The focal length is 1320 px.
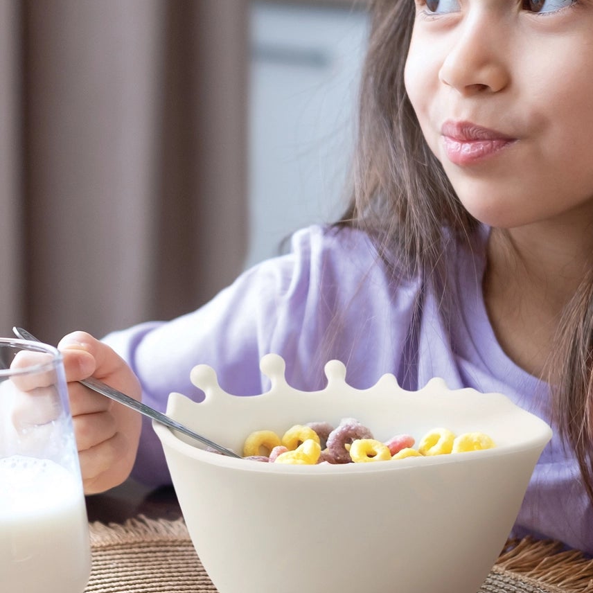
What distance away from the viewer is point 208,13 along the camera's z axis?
2.45 metres

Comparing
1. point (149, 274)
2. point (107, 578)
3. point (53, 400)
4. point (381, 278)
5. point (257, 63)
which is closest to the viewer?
point (53, 400)

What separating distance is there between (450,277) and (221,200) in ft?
4.48

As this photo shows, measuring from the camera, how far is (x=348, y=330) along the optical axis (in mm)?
1204

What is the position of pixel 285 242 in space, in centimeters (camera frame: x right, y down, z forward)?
(-1, -5, 130)

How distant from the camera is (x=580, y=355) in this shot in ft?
3.29

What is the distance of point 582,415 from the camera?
992mm

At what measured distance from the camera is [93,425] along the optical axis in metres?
0.95

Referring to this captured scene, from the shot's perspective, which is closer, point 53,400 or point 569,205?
point 53,400

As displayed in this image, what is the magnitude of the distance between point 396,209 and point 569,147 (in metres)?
0.27

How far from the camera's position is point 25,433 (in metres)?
0.66

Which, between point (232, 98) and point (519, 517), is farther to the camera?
point (232, 98)

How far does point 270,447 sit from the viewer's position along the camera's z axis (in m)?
0.81

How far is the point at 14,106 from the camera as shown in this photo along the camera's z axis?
2131 mm

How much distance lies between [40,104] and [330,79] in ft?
2.52

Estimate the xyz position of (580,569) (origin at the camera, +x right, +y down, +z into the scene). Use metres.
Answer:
(0.18, 0.17, 0.82)

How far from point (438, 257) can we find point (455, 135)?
21cm

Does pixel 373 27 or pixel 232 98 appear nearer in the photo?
pixel 373 27

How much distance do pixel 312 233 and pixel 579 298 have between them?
32 centimetres

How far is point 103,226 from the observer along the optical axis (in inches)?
90.5

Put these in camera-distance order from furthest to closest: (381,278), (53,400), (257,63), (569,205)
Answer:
(257,63) > (381,278) > (569,205) > (53,400)

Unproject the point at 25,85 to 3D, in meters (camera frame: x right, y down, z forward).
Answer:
(-0.45, -0.35, 2.25)

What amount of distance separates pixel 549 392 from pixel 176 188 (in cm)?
156
